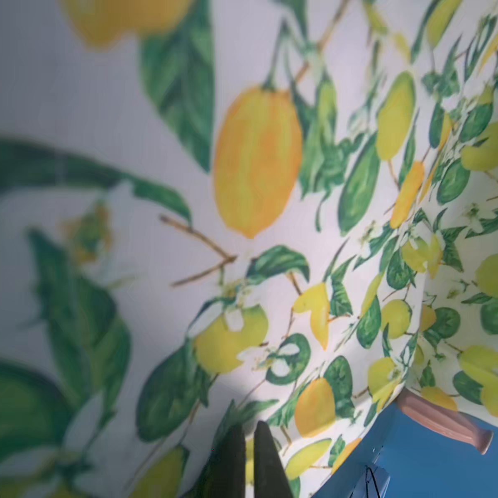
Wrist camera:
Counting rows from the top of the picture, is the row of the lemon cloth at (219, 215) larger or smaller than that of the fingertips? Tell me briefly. The row number is smaller for the lemon cloth at (219, 215).
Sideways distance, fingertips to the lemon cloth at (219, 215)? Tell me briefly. Approximately 0.2 in left.
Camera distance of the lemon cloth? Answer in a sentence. Its depth is about 2.3 in.
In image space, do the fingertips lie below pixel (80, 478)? No.
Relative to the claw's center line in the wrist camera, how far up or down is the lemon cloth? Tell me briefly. About 2.8 in up.
